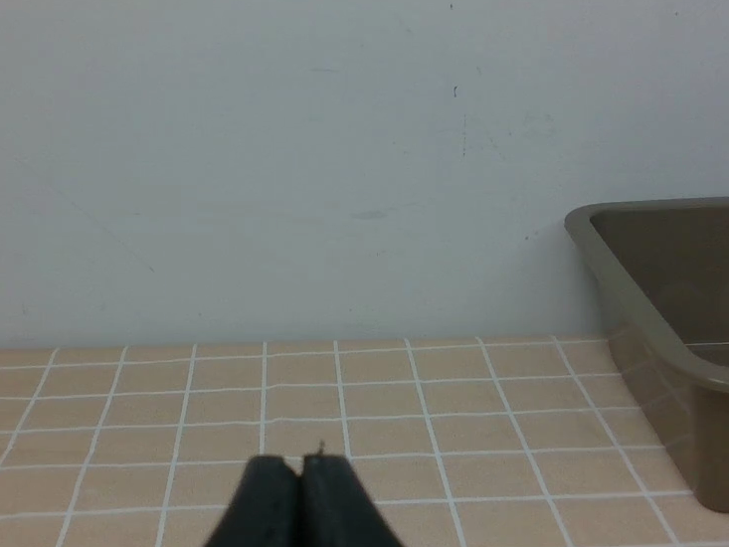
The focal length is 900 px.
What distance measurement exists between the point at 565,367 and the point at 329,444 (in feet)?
0.542

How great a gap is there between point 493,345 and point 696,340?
0.126 meters

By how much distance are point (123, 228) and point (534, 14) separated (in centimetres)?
27.3

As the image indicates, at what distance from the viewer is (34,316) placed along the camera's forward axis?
1.862ft

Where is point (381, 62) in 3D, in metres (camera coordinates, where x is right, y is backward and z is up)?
(0.009, -0.526, 0.122)

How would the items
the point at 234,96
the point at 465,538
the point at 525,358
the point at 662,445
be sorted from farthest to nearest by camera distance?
the point at 525,358, the point at 234,96, the point at 662,445, the point at 465,538

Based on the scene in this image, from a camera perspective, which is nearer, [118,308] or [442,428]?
[442,428]

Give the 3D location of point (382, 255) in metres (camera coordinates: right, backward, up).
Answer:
(0.011, -0.574, 0.012)

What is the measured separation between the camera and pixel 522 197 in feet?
1.864

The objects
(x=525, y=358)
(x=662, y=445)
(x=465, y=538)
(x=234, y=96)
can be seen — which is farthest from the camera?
(x=525, y=358)

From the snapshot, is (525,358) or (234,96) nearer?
(234,96)

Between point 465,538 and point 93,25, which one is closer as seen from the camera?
point 465,538

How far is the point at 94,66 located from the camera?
1.673 ft

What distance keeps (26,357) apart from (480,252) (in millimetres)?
298

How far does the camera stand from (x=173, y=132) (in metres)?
0.530

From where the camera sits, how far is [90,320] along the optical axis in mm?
573

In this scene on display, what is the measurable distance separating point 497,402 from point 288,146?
7.63 inches

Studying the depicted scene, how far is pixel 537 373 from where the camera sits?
551mm

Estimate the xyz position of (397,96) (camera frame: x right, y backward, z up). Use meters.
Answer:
(0.019, -0.535, 0.104)

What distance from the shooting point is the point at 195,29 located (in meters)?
0.508

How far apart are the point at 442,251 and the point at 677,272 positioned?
0.143m

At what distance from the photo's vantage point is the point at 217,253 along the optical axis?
1.846 ft

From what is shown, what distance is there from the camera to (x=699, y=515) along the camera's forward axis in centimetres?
42.9
